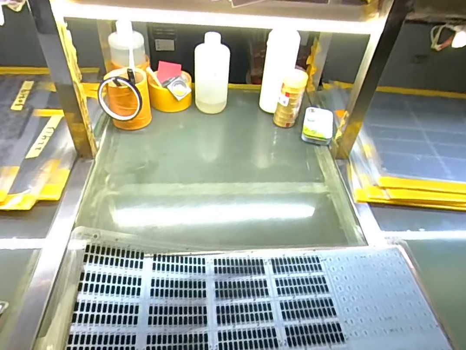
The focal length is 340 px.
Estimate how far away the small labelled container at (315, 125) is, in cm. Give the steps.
Opposite edges: (316, 107), (316, 144)
Physical size ≈ 8.2 cm
Size in the image = 144 - 107 = 37 px
Depth = focal length * physical size / size in the image = 340 * 8.2 / 37 = 75.4 cm
